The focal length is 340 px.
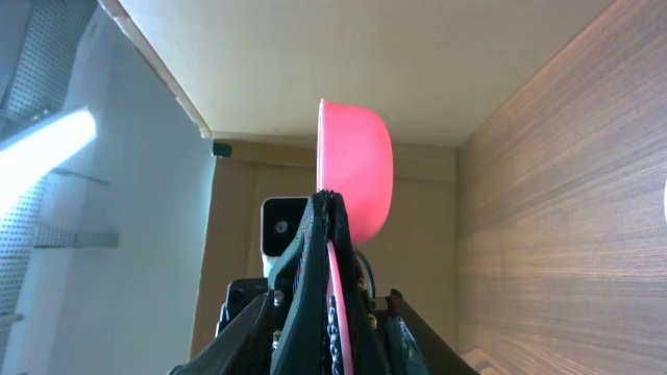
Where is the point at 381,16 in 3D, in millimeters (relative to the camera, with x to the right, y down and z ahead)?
(82, -269, 528)

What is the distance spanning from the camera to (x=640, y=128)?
1.350 feet

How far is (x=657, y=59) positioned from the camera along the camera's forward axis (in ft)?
1.306

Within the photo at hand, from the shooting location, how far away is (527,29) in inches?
21.15

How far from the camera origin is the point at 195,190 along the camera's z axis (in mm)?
2198

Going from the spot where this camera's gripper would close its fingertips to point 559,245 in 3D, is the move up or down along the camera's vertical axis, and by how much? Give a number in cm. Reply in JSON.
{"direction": "down", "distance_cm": 5.9}

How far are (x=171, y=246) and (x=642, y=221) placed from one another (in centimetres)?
224.1

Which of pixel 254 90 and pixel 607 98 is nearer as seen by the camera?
pixel 607 98

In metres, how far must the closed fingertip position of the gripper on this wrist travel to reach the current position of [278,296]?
0.067

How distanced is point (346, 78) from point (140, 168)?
1.983m

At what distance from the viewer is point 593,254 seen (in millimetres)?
468

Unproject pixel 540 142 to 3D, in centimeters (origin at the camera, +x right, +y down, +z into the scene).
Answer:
(38.4, -8.2, 61.2)

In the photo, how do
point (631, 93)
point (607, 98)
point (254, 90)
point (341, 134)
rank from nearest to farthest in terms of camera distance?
point (341, 134) < point (631, 93) < point (607, 98) < point (254, 90)

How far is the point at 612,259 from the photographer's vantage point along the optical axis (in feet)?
1.431

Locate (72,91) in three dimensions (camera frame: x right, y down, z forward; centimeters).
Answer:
(-148.4, -55.4, 192.7)

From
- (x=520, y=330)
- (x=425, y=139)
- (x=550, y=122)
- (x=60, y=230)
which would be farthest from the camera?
(x=60, y=230)

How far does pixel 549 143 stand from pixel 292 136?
25.75 inches

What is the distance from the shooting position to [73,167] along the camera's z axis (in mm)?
2065

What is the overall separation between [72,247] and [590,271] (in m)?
2.573

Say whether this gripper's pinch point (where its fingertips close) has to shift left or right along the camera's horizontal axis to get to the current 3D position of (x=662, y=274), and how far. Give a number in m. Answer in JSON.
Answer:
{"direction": "right", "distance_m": 0.368}

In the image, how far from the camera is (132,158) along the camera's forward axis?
2.218 metres

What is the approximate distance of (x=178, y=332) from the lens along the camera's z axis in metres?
2.045

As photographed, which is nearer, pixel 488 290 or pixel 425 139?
pixel 488 290

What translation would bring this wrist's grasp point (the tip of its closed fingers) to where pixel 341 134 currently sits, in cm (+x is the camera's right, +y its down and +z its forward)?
(0.5, -5.8, 5.5)

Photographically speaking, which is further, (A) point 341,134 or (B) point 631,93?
(B) point 631,93

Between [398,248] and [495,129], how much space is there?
15.94 inches

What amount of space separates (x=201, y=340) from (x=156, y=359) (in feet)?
4.689
